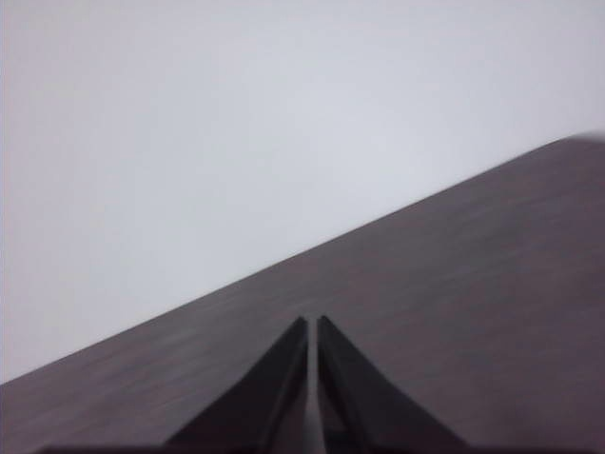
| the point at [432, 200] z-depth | 75 centimetres |
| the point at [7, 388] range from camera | 72 centimetres |
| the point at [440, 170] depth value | 75 centimetres |
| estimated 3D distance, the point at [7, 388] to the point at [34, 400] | 13 centimetres |
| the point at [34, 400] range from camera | 63 centimetres |
